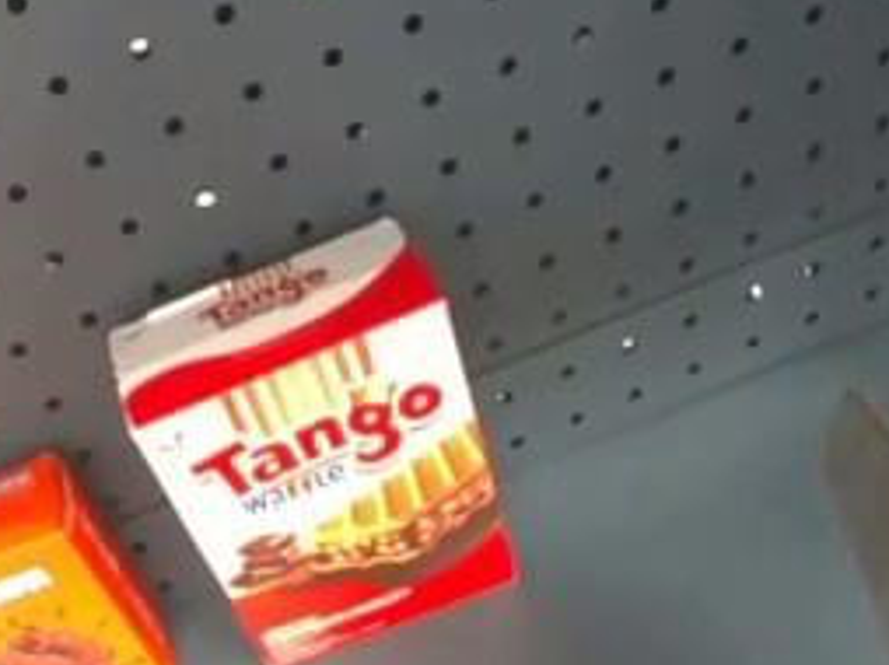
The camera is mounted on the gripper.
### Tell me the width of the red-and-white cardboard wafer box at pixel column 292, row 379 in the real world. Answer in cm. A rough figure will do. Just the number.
9

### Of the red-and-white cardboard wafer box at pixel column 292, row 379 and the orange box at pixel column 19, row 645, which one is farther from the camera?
orange box

